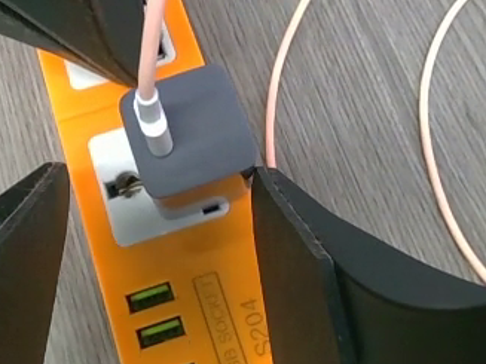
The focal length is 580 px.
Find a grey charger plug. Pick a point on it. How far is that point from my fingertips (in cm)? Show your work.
Where the fingertips would meet: at (156, 182), depth: about 14.9 cm
Grey charger plug: at (210, 165), depth: about 14.2 cm
Ahead = object depth - fingertip depth = 14.2 - 14.9 = -0.7 cm
Right of the fingertips: about 1.3 cm
Down from the fingertips: about -0.5 cm
Straight-line distance = sqrt(ahead^2 + right^2 + down^2) = sqrt((-0.7)^2 + 1.3^2 + (-0.5)^2) = 1.6 cm
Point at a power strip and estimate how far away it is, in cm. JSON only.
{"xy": [180, 283], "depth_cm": 15.9}
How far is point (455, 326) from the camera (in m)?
0.04
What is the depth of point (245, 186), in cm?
16.2
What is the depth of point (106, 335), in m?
0.18
